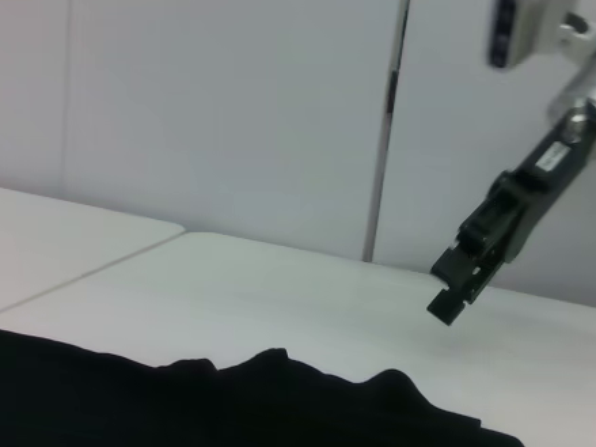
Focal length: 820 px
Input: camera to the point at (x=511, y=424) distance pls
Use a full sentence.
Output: Seen from the camera, the point at (x=511, y=424) lies at a depth of 523 millimeters.
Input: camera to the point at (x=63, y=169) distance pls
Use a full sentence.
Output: Seen from the camera, the point at (x=63, y=169) lies at a depth of 958 millimeters.
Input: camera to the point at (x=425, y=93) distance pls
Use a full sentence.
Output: Seen from the camera, the point at (x=425, y=93) lies at a depth of 814 millimeters.
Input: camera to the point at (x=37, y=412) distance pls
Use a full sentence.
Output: Seen from the camera, the point at (x=37, y=412) lies at a depth of 454 millimeters.
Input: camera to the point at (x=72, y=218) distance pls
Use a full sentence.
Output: Seen from the camera, the point at (x=72, y=218) lies at a depth of 895 millimeters.
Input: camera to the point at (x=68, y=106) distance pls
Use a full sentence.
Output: Seen from the camera, the point at (x=68, y=106) lies at a depth of 939 millimeters.
